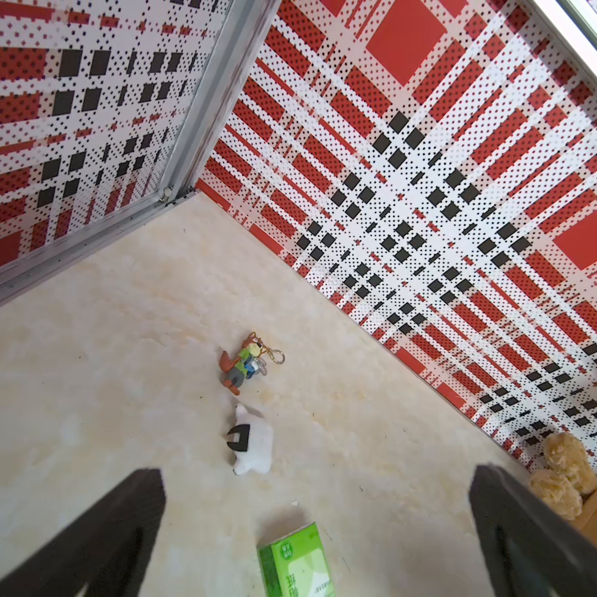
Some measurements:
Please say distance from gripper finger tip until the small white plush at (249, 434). 25.8 centimeters
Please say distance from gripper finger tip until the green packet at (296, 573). 25.5 centimeters
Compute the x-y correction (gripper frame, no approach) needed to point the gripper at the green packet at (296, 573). 1.5 centimeters left, 23.8 centimeters down
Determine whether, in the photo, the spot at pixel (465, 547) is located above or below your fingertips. below
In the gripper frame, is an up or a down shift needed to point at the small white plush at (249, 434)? down
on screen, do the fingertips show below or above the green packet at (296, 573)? above
